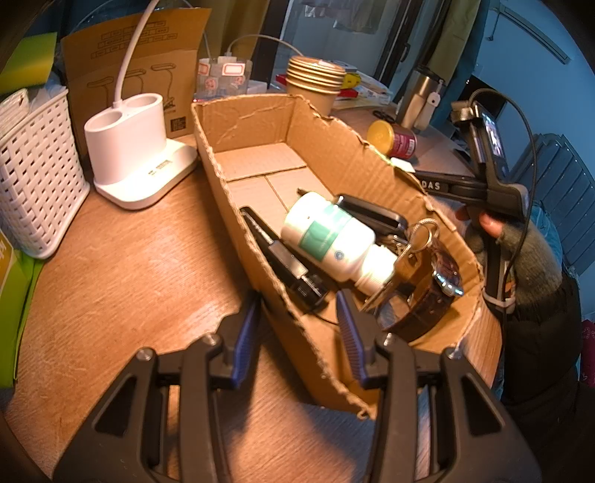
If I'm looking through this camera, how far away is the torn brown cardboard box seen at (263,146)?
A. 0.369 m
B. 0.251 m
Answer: B
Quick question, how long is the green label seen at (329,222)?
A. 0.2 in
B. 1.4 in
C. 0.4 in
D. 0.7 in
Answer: B
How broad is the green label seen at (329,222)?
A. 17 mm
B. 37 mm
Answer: A
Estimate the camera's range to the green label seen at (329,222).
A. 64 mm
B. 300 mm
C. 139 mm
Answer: C
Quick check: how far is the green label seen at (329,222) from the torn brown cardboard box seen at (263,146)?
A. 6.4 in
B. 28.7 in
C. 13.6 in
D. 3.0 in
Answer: A
